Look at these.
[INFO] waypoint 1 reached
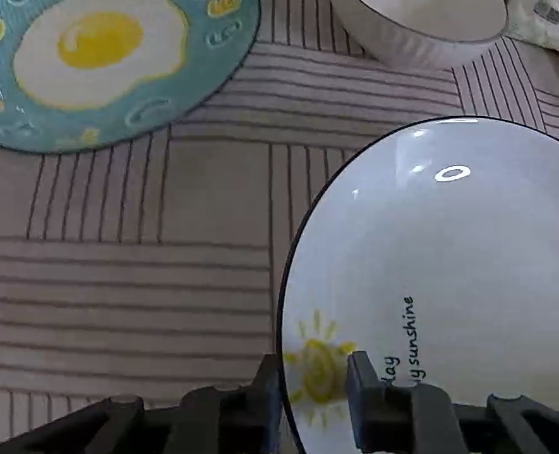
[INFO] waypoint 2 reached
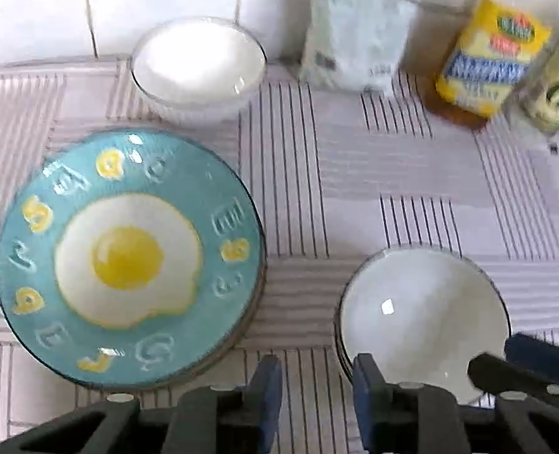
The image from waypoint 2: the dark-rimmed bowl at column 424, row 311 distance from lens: 33.1cm
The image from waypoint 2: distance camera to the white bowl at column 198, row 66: 44.7cm
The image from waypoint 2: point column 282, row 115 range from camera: 46.5cm
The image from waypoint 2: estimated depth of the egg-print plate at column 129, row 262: 34.5cm
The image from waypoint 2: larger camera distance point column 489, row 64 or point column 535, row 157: point column 535, row 157
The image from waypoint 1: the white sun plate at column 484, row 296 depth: 18.1cm
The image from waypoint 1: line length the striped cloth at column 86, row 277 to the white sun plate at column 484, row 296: 18.5cm
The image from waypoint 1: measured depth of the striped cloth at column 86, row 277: 22.0cm
